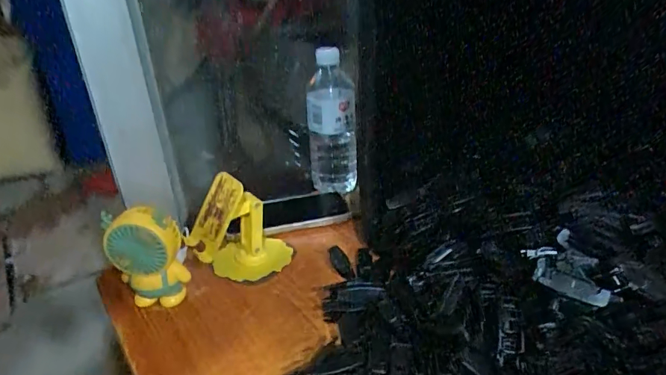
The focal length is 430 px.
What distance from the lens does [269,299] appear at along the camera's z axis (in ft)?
1.457

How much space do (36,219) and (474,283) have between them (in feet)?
5.669

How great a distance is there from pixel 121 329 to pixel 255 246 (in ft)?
0.520

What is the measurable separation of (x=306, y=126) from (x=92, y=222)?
4.009ft

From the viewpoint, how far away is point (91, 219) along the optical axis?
1.534 m

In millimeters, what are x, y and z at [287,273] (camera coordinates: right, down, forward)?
(-51, 96, 490)

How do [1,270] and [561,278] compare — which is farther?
[1,270]

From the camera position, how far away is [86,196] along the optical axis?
1626 millimetres

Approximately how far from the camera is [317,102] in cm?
60.5

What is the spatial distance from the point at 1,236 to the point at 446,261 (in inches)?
68.43

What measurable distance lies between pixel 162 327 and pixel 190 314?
0.029 meters

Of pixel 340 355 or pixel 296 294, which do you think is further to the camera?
pixel 296 294

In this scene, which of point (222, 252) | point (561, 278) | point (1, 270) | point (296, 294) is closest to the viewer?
point (561, 278)

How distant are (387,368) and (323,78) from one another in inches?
16.42

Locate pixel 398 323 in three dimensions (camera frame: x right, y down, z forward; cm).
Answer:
(5.6, 11.7, 37.2)

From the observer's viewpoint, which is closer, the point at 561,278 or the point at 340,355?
the point at 561,278

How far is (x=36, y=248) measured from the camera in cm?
152.2

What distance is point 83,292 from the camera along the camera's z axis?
1515 millimetres

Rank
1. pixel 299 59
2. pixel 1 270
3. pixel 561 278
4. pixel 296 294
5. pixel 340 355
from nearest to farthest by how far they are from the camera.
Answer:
pixel 561 278, pixel 340 355, pixel 296 294, pixel 299 59, pixel 1 270

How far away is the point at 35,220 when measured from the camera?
1.593m

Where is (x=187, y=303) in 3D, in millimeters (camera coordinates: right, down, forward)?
(-151, 120, 451)

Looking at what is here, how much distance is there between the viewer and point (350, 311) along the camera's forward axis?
41.6cm

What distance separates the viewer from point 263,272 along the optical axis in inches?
19.57
